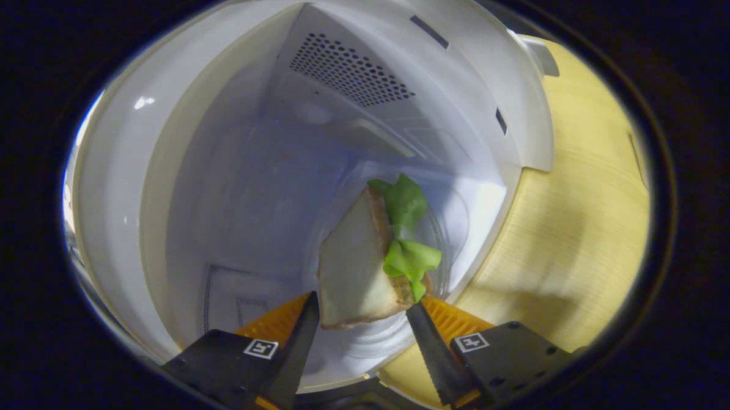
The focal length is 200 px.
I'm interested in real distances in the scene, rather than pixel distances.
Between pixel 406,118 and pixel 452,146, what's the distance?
37 millimetres

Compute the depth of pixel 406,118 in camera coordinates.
105 millimetres

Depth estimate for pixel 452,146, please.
113 millimetres

